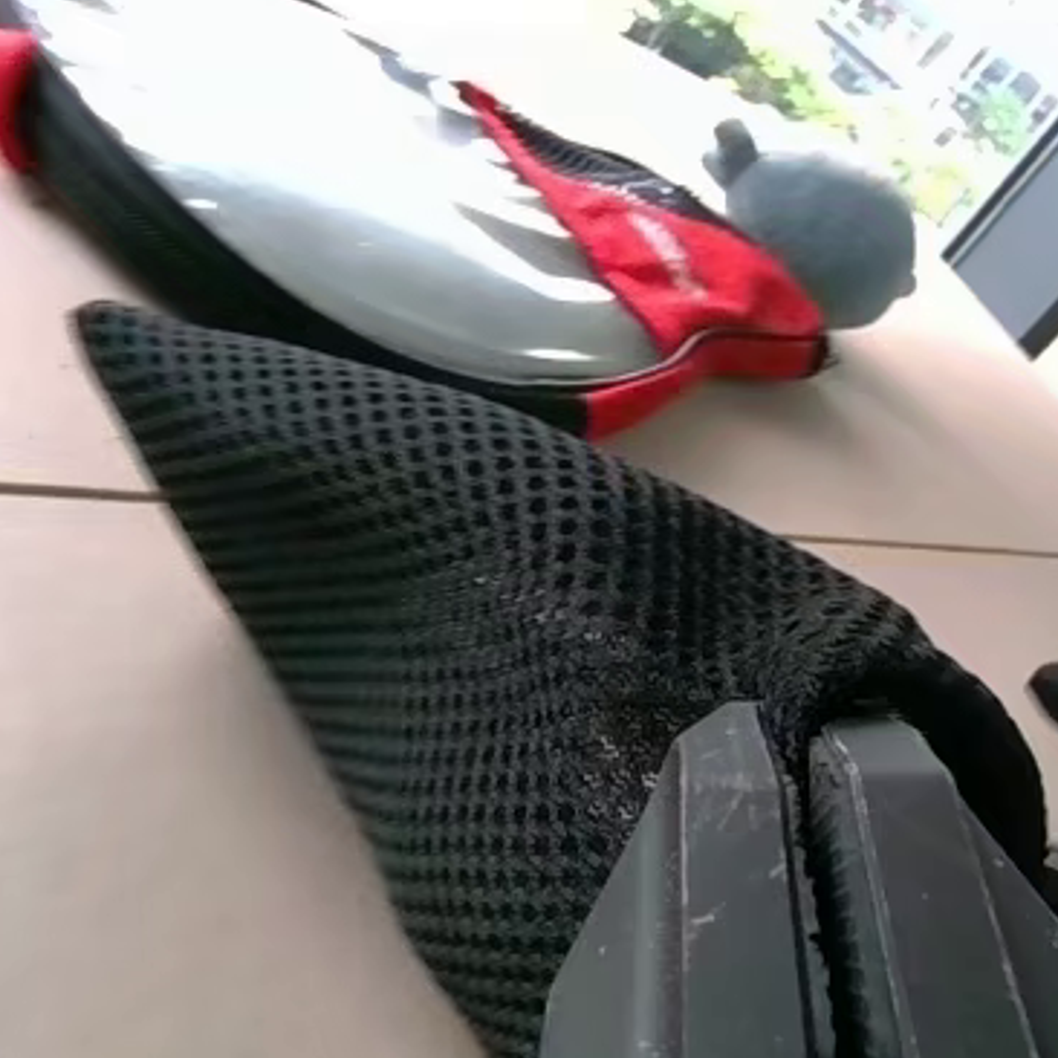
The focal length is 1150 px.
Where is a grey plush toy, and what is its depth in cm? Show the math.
Pixel: (836, 224)
Opposite edges: (738, 121), (898, 296)
Size in the image = √((898 - 738)² + (296 - 121)²) = 237 px
True size ≈ 9.8 cm
Distance from the camera = focal length · true size / size in the image = 1150 · 9.8 / 237 = 47.6 cm
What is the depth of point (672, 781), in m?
0.078
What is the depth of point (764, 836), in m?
0.072
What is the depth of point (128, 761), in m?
0.168
